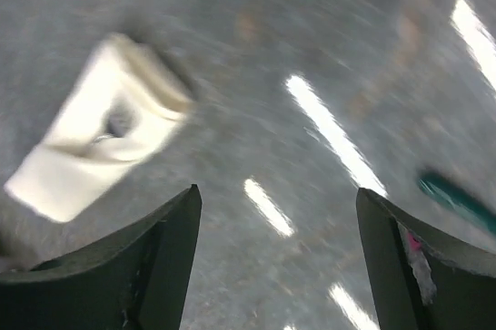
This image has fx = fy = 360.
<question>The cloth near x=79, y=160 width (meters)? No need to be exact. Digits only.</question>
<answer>0.09</answer>
